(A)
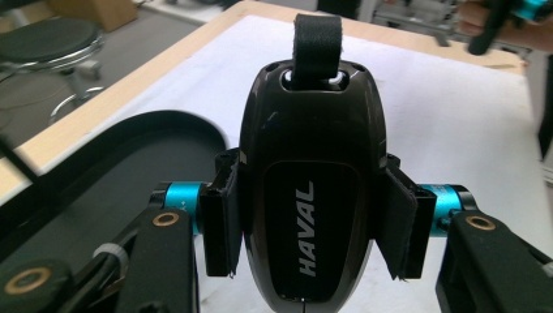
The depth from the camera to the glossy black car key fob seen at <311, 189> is 0.079 meters.
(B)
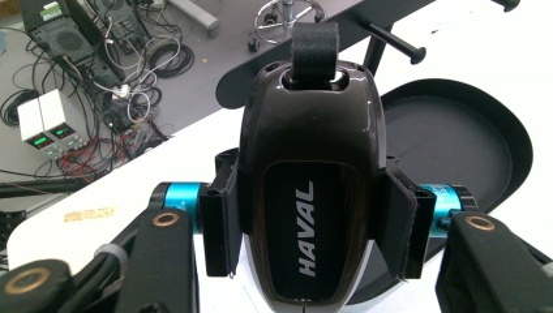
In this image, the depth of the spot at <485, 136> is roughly 0.309 meters.
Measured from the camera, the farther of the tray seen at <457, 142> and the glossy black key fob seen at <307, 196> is the tray.
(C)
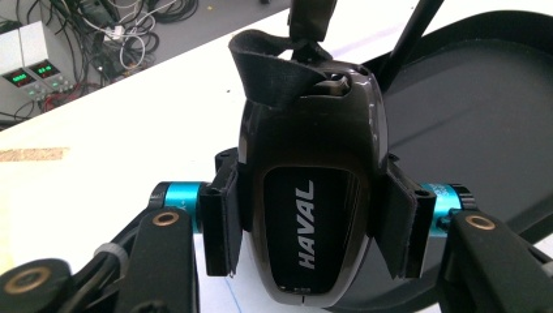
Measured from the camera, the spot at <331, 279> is 0.088 meters away.
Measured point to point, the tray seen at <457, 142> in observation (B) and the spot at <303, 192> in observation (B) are 0.301 meters apart.
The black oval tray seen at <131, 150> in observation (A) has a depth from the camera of 0.321 meters.
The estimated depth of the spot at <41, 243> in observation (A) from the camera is 0.248 meters.
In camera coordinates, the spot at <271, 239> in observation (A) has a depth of 0.084 meters.
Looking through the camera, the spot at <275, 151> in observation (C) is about 0.076 meters away.
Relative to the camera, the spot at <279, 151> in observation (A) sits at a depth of 0.075 meters.
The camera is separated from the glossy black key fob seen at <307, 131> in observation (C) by 0.075 meters.
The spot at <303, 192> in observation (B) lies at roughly 0.080 meters from the camera.
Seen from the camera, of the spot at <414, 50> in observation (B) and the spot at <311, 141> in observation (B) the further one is the spot at <414, 50> in observation (B).
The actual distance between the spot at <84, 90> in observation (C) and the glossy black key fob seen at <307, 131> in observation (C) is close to 1.250 meters.
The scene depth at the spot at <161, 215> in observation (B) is 0.068 meters.
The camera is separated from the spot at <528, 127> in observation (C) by 0.217 meters.
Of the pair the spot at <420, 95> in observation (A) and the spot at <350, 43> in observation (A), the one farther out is the spot at <350, 43> in observation (A).
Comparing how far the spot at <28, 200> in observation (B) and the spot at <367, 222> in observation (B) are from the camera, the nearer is the spot at <367, 222> in observation (B).
